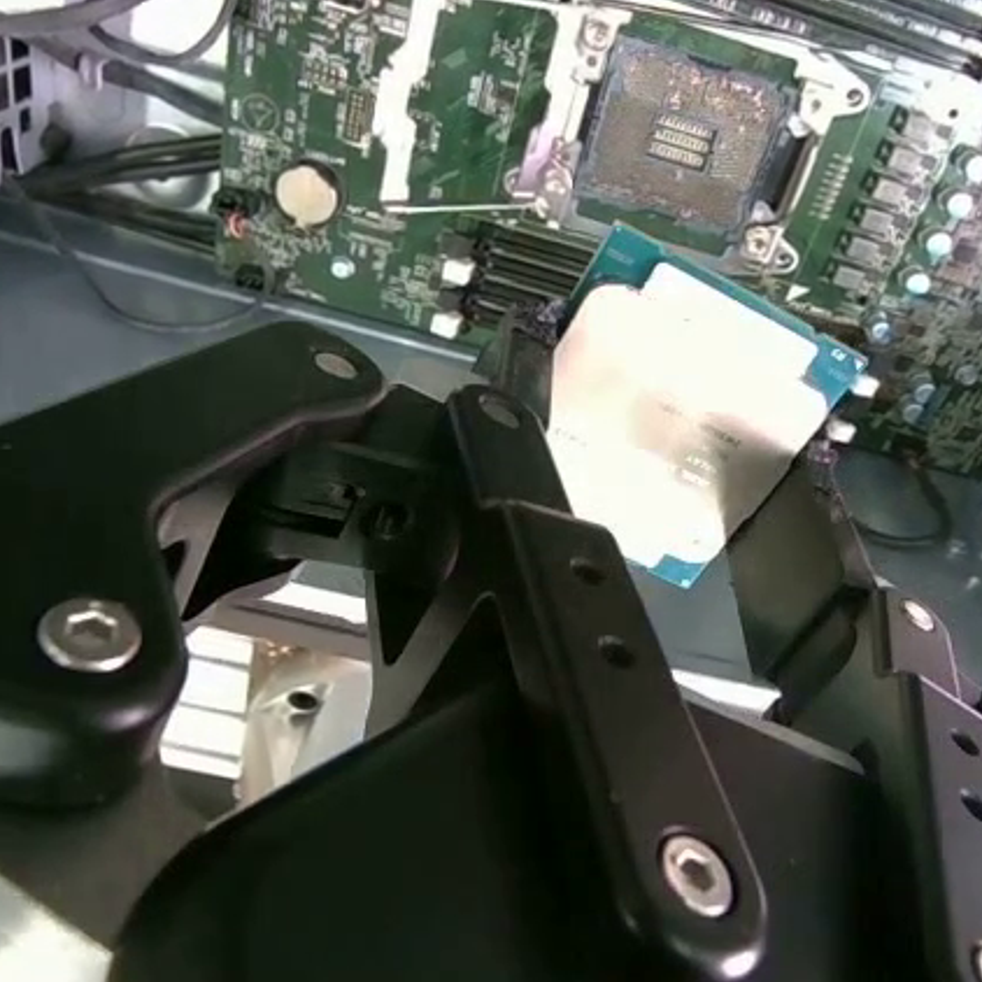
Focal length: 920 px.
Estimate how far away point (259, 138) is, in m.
0.298
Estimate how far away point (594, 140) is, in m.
0.292
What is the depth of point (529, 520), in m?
0.092
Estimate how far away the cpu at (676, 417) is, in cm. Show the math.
Actual size ≈ 4.2 cm
Edges: (557, 346), (779, 479)
Size in pixels = sqrt((779 - 557)^2 + (479 - 346)^2) = 259 px
Distance = focal length * actual size / size in pixels = 920 * 4.2 / 259 = 14.9 cm
